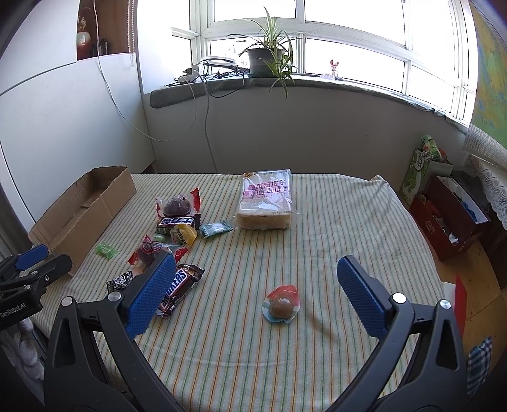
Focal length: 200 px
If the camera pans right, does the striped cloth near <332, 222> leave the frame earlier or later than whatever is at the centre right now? later
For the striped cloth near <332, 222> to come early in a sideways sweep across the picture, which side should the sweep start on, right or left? right
